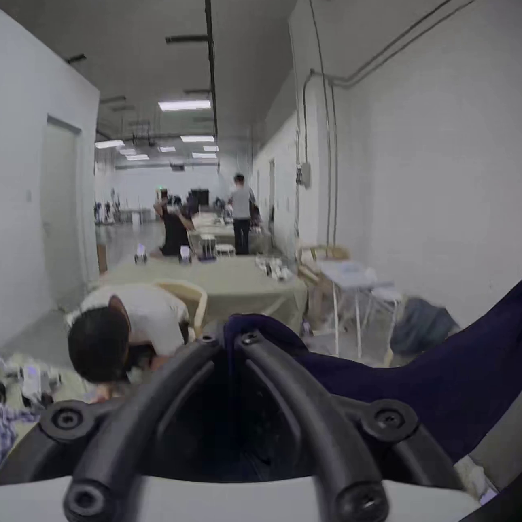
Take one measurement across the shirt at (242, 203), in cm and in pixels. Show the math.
Physical size ≈ 67.1 cm
Opposite edges: (240, 187), (245, 218)
Size in pixels = √((245 − 240)² + (218 − 187)²) = 31 px
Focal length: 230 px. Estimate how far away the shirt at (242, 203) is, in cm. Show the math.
Depth = focal length × physical size / size in pixels = 230 × 67.1 / 31 = 497.8 cm
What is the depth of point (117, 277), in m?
2.160
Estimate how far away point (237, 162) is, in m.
7.138
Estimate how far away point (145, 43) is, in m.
4.124
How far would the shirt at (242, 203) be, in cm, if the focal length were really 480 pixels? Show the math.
Depth = focal length × physical size / size in pixels = 480 × 67.1 / 31 = 1039.0 cm
